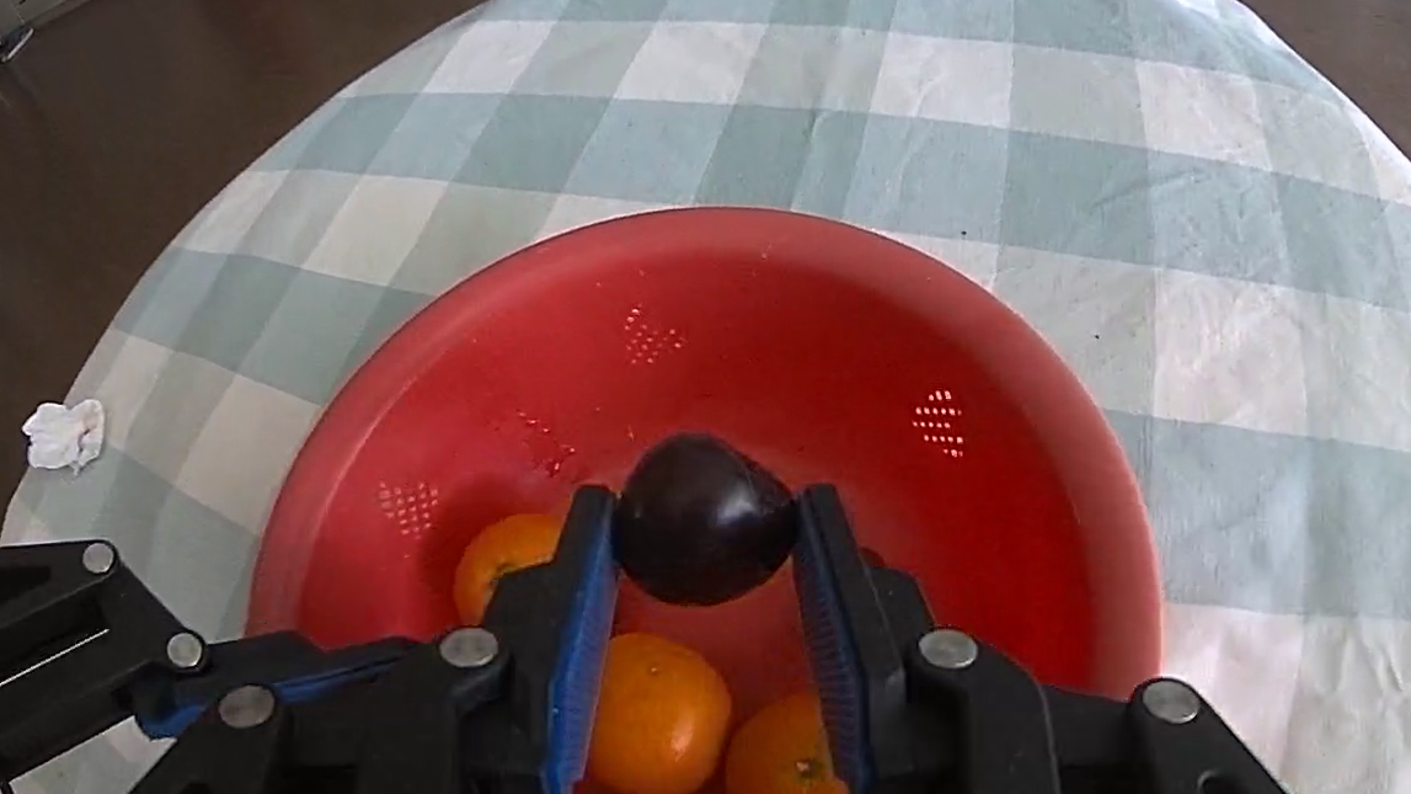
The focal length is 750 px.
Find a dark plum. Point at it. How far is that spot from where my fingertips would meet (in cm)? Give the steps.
Where the fingertips would meet: at (710, 522), depth ~ 12.9 cm
Dark plum: at (707, 534), depth ~ 10.6 cm
Ahead = object depth - fingertip depth = 10.6 - 12.9 = -2.3 cm
Right of the fingertips ~ -0.1 cm
Down from the fingertips ~ -0.5 cm
Distance = sqrt(ahead**2 + right**2 + down**2) = sqrt((-2.3)**2 + (-0.1)**2 + (-0.5)**2) = 2.4 cm
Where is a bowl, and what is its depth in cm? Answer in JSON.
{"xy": [1009, 485], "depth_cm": 14.9}
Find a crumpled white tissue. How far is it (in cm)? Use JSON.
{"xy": [64, 432], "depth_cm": 25.1}
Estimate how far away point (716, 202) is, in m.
0.263
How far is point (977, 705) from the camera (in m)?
0.068
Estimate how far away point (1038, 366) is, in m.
0.143
